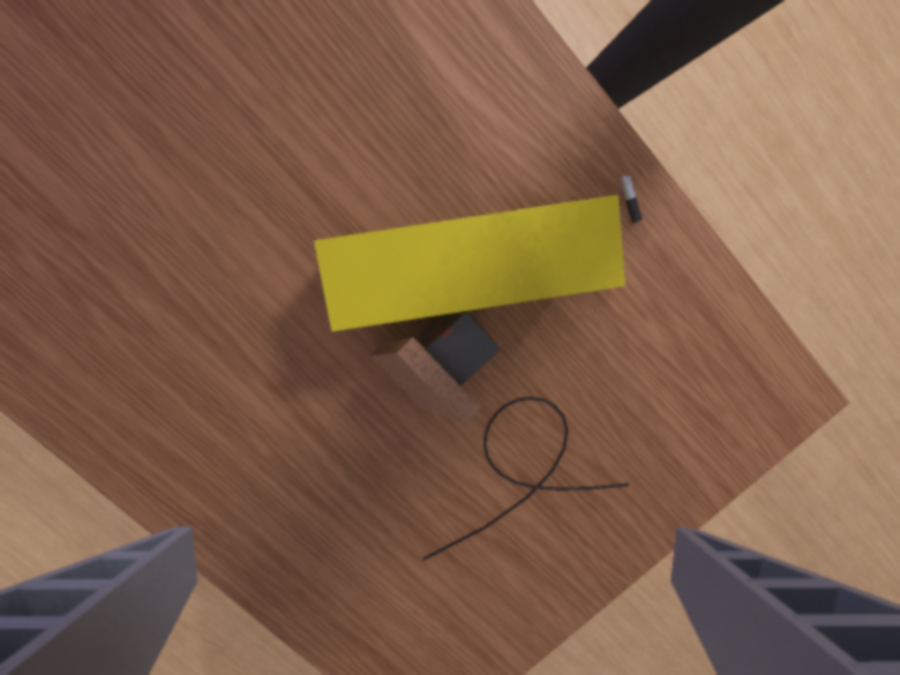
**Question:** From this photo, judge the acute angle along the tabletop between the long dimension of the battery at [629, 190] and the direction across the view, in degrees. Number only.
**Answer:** 69

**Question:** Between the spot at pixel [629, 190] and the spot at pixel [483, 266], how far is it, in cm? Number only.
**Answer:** 20.9

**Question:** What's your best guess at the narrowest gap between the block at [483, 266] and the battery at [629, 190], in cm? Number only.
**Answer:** 5.6

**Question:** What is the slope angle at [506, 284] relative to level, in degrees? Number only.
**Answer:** 0

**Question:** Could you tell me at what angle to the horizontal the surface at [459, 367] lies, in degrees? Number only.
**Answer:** 0

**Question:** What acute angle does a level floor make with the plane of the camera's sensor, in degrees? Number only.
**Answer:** 11

